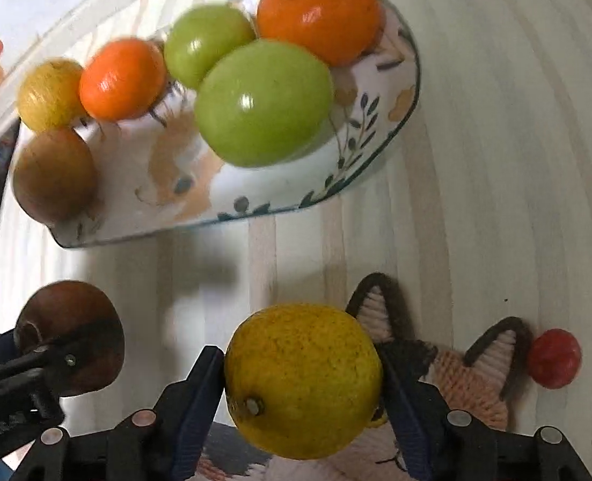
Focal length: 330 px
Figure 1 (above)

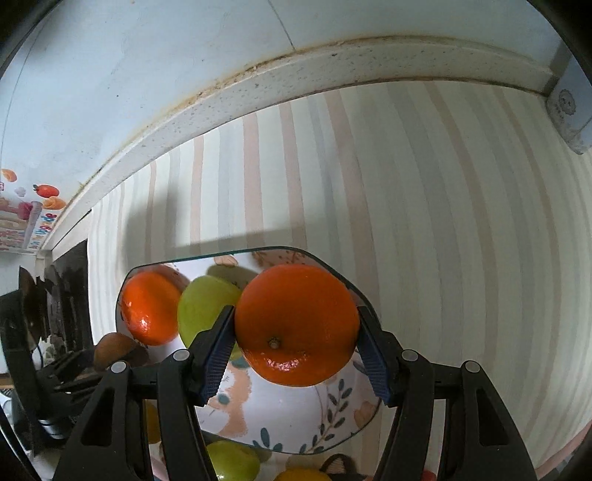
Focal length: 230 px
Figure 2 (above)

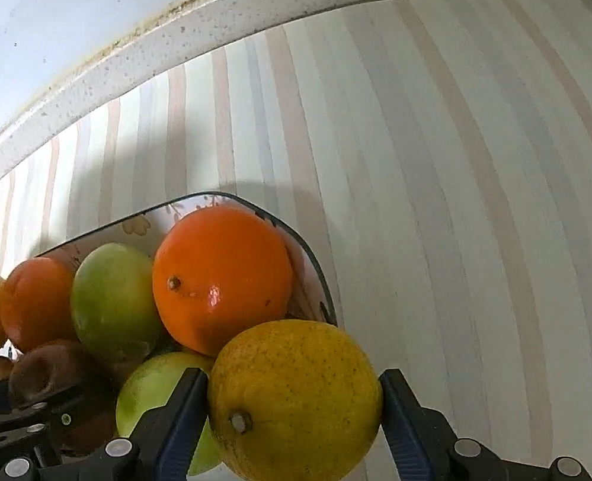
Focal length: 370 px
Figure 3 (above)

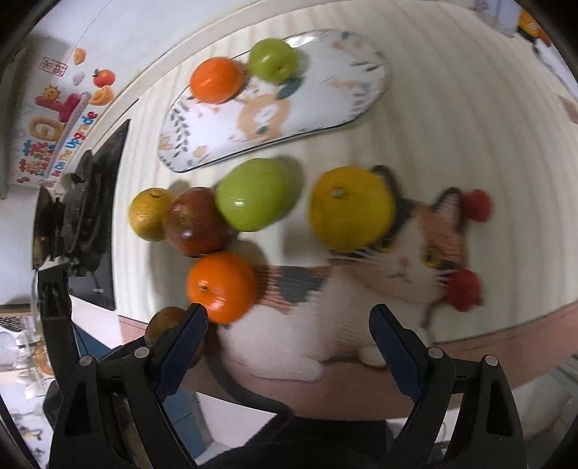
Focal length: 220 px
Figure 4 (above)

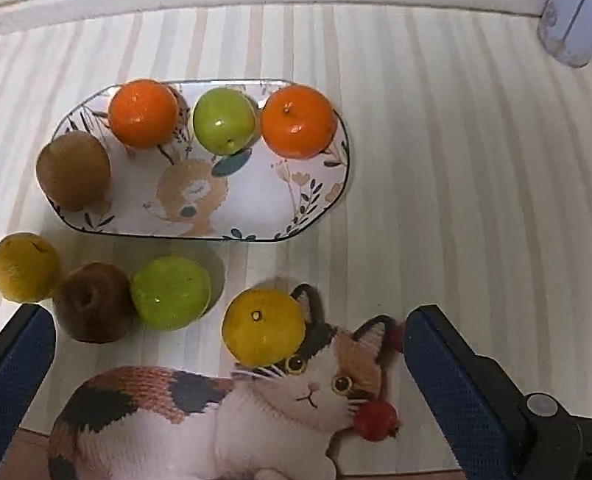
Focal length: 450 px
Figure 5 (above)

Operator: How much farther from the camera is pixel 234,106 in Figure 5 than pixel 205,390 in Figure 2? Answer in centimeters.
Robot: 30.0
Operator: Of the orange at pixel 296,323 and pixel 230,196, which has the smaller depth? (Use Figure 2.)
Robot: orange at pixel 296,323
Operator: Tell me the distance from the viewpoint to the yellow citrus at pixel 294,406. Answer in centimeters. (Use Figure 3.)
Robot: 8.5
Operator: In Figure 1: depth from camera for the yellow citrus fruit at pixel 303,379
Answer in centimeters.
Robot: 8.5
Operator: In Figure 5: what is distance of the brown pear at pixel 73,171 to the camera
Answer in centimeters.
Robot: 33.1
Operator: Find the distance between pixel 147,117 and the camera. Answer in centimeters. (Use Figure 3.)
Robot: 25.2
